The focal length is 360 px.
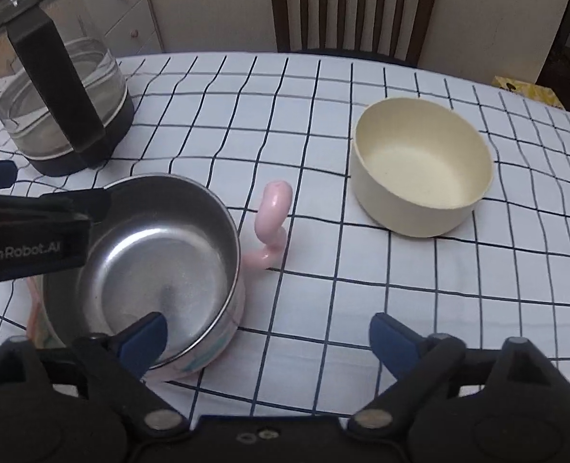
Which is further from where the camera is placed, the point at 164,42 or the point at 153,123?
the point at 164,42

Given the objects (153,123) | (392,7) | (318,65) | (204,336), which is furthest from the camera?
(392,7)

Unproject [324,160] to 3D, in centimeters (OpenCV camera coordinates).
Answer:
(3.5, -6.1, 30.5)

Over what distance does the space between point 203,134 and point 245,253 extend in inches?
5.77

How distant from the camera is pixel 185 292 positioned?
0.702ft

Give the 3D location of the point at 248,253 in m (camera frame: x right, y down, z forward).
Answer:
(-0.025, 0.015, 0.239)

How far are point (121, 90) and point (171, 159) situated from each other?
0.332 ft

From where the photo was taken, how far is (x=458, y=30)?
848 mm

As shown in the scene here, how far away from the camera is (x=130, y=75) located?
38.9cm

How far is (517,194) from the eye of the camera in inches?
11.18

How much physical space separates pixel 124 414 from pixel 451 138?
0.964 ft

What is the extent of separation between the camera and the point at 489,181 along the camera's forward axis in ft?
0.73

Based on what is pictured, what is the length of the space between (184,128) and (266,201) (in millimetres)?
181

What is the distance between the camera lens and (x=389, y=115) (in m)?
0.27

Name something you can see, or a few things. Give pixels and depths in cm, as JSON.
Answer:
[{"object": "pink outer shell", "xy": [161, 272], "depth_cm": 22.1}, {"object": "cream bowl", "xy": [419, 166], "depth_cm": 29.9}, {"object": "curly pink handle", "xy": [272, 213], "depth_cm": 19.6}, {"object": "checked tablecloth", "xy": [326, 272], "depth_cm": 25.2}]

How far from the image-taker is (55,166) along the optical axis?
0.30 m

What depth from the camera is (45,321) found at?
16.5 cm

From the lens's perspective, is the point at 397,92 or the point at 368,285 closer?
the point at 368,285
